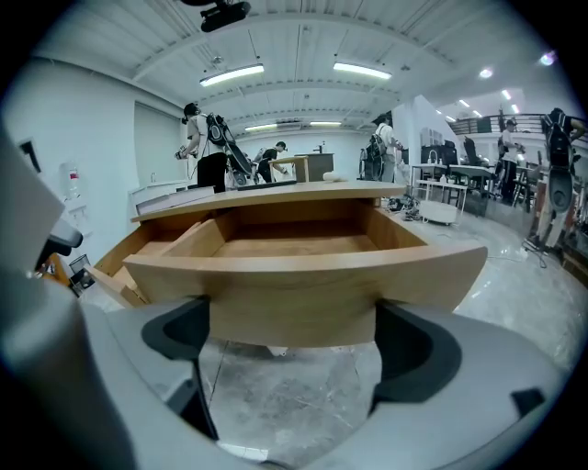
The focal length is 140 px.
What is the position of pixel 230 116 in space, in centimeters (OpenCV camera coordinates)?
(-200.1, -370.3, 343.3)

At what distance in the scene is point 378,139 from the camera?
2005 mm

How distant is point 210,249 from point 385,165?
116.56 inches

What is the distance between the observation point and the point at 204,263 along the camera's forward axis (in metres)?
0.08

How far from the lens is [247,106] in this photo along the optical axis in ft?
10.09

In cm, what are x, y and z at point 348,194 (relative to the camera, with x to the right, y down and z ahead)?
(9.1, -6.2, 21.3)

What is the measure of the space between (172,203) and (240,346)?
478 mm

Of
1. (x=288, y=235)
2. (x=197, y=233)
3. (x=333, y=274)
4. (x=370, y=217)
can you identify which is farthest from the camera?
(x=288, y=235)

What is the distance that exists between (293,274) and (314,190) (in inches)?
6.89

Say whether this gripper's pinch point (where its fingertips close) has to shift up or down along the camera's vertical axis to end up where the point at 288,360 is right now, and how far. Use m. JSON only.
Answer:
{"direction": "down", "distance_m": 0.320}

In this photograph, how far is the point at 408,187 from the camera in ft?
8.32

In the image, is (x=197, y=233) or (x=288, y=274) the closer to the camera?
(x=288, y=274)

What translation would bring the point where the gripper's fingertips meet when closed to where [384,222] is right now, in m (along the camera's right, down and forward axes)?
(0.152, -0.068, 0.091)

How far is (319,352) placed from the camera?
33.5 centimetres

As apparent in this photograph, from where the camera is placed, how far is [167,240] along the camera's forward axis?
0.35m

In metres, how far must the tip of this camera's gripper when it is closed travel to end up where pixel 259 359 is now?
0.40

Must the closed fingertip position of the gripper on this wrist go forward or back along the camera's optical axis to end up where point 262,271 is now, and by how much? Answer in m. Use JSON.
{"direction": "back", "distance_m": 0.033}

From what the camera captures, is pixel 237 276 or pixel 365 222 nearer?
pixel 237 276

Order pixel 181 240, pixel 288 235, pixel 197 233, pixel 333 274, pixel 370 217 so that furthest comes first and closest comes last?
pixel 288 235
pixel 370 217
pixel 197 233
pixel 181 240
pixel 333 274

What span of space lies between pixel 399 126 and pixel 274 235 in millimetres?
4965

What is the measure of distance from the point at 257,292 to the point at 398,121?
16.952 ft

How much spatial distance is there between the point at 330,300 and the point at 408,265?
5.2 centimetres

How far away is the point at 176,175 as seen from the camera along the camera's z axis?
2506 millimetres

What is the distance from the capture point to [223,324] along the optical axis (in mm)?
94

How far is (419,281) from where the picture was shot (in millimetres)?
71

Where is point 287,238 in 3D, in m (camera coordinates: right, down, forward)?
(-0.013, 0.013, 0.301)
